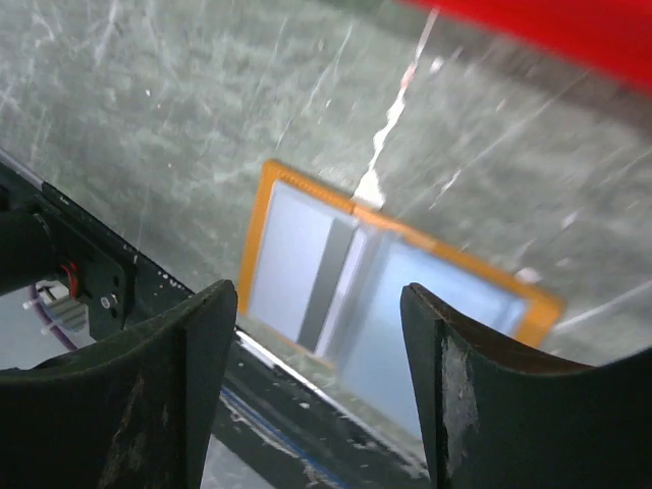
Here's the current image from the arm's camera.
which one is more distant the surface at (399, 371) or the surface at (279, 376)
The surface at (279, 376) is deeper.
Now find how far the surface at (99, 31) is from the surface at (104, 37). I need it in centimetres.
Straight line: 0.5 cm.
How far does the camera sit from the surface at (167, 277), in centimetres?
Approximately 29.2 cm.
